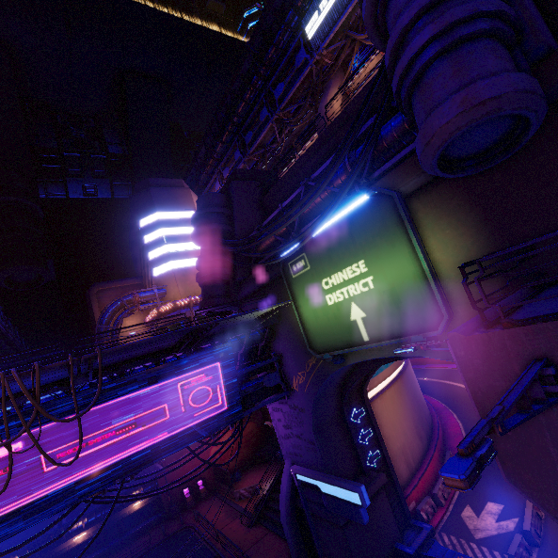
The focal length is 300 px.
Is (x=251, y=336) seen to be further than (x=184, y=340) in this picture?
Yes

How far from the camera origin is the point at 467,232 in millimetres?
9697

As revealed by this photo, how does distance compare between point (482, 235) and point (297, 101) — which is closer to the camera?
point (482, 235)

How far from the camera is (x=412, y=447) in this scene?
2327cm

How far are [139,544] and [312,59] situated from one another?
1991 inches

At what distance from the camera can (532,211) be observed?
27.3 feet

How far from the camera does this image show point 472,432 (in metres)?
3.11

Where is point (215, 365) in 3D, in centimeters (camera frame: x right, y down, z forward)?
(-332, 453, 1569)

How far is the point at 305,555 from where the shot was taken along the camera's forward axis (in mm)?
18571

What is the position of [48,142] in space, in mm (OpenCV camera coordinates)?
(-43210, -25529, 57675)

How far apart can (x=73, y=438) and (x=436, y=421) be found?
3066 centimetres

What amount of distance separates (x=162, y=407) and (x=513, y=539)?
19.0m

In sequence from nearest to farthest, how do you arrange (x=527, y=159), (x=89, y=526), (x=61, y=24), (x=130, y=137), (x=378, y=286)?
(x=527, y=159) → (x=378, y=286) → (x=89, y=526) → (x=61, y=24) → (x=130, y=137)

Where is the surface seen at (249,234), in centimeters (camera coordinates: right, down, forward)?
(-207, -314, 2165)

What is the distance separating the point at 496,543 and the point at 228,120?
51839 mm

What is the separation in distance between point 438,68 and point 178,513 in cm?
4091

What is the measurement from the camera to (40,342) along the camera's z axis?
50304mm

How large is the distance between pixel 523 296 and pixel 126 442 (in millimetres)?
15565

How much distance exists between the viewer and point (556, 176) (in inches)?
308

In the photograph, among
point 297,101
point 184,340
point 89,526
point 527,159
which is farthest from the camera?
point 297,101

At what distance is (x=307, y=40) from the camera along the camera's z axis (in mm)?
32259

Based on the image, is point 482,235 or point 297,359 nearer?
point 482,235

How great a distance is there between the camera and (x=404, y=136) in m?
11.3
